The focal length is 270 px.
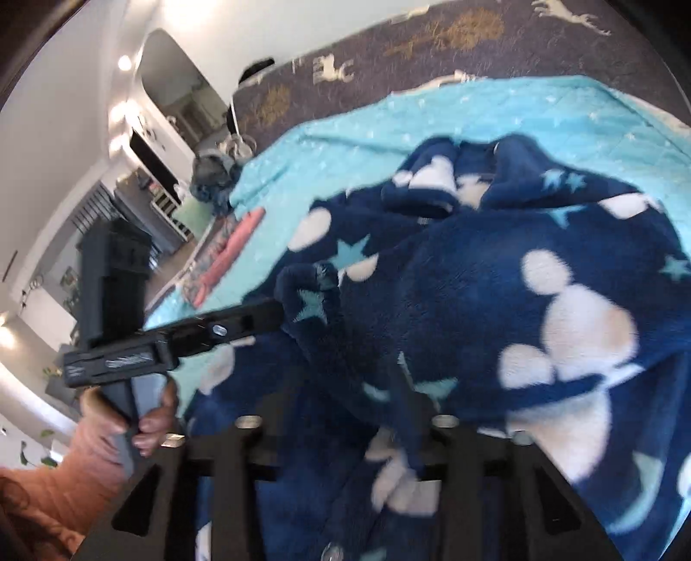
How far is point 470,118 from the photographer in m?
0.42

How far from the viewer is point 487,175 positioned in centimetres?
22.7

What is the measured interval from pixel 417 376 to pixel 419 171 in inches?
8.19

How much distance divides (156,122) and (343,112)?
8.999 ft

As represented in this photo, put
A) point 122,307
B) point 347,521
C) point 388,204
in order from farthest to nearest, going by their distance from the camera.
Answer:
point 388,204, point 122,307, point 347,521

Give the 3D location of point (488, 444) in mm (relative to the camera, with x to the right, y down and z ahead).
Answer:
(44, 44, 66)

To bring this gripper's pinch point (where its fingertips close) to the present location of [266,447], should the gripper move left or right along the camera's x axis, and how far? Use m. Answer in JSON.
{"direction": "left", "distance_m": 0.026}

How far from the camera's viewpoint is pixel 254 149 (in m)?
1.09

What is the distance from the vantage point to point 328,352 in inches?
6.08

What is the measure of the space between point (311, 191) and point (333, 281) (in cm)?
53.1

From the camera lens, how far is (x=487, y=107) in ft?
1.29

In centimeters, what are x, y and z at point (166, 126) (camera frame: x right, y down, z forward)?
(-205.1, -201.1, 197.9)

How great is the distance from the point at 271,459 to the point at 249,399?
4.82 inches

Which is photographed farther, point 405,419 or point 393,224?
point 393,224

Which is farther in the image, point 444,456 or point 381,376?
point 381,376

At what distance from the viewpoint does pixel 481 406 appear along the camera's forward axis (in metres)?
0.10

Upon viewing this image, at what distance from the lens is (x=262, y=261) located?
0.37 meters

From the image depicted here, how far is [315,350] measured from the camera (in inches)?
6.19

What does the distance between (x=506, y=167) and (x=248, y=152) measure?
4.079 ft

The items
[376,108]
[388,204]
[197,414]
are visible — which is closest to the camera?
[197,414]

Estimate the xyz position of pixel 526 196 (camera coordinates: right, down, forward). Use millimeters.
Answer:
(139, -83, 161)

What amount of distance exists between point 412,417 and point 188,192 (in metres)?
1.43

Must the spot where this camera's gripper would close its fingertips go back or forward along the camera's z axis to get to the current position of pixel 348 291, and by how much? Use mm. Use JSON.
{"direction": "forward", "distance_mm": 38}

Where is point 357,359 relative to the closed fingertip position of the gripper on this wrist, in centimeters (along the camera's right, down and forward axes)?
(0.5, -0.6, 1.5)

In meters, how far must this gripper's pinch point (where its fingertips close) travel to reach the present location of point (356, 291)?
0.06

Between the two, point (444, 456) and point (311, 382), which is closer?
point (444, 456)

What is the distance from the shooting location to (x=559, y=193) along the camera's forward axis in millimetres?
142
